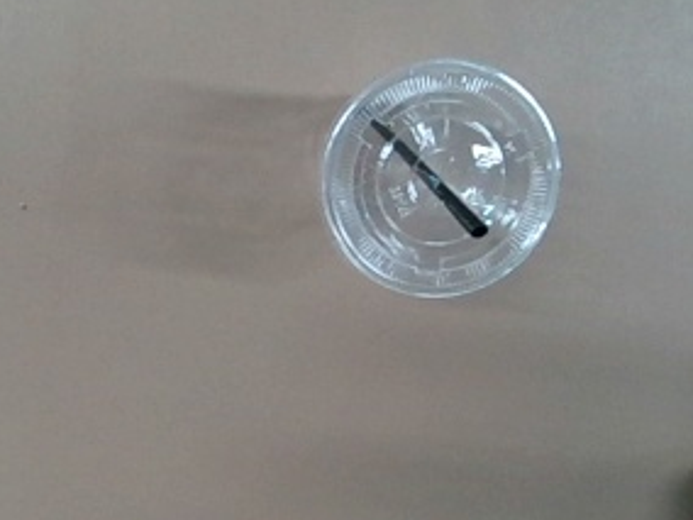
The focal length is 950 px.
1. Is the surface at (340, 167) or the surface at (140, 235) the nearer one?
The surface at (340, 167)
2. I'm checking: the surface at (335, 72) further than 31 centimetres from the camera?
Yes
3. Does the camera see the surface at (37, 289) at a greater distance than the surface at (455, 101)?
Yes
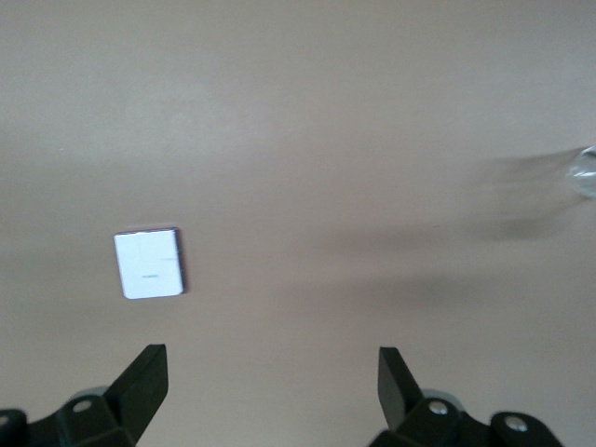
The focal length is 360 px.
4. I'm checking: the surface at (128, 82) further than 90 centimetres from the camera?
No
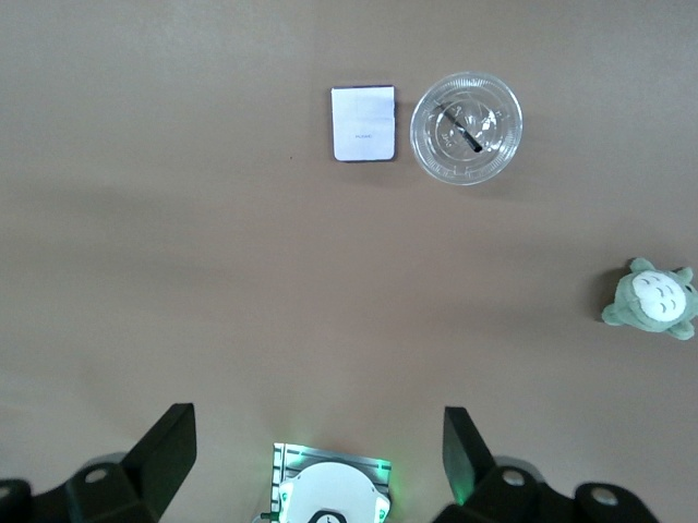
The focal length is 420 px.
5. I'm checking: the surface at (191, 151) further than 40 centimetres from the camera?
Yes
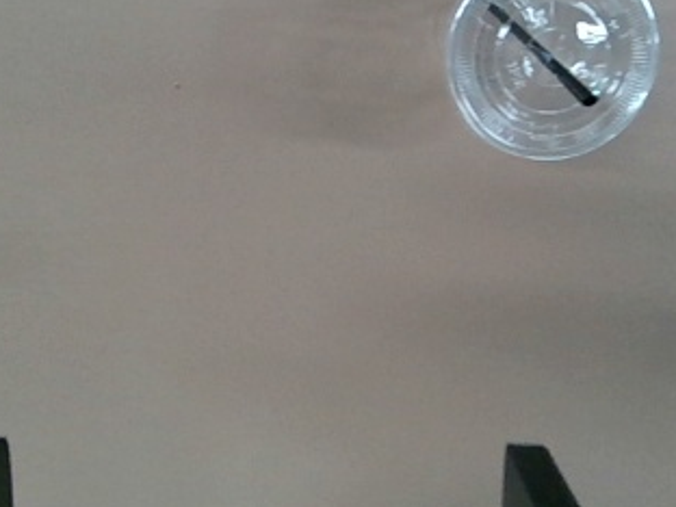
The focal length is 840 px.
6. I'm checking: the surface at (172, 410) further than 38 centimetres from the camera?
Yes
